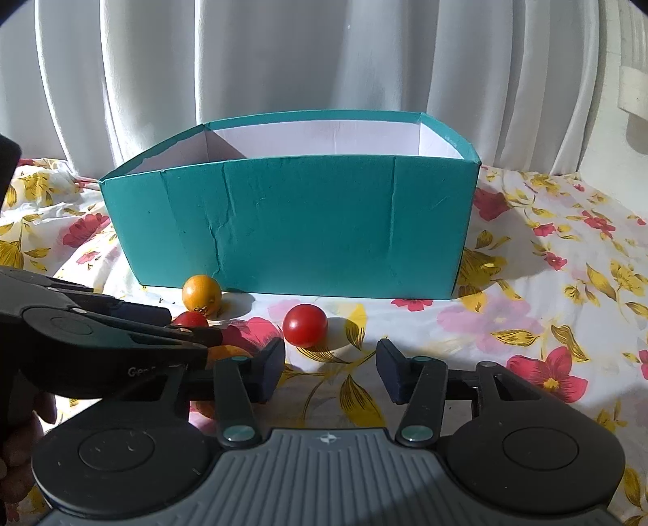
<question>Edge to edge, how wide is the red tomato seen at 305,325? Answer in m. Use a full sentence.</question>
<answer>A gripper closing on the red tomato seen at 305,325 needs an opening of about 0.029 m.</answer>
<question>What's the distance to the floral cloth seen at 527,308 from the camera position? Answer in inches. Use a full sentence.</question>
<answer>The camera sees the floral cloth seen at 527,308 at a depth of 8.2 in.</answer>
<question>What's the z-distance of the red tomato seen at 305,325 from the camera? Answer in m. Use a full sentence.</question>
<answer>The red tomato seen at 305,325 appears at a camera distance of 0.185 m.</answer>
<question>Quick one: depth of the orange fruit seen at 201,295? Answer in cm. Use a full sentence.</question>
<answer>The z-distance from the camera to the orange fruit seen at 201,295 is 20.2 cm.</answer>
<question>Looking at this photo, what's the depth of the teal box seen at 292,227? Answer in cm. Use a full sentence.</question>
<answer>The teal box seen at 292,227 sits 19.5 cm from the camera.</answer>
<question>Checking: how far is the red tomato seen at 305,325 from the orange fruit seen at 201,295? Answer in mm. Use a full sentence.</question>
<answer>The Euclidean distance from the red tomato seen at 305,325 to the orange fruit seen at 201,295 measures 79 mm.</answer>
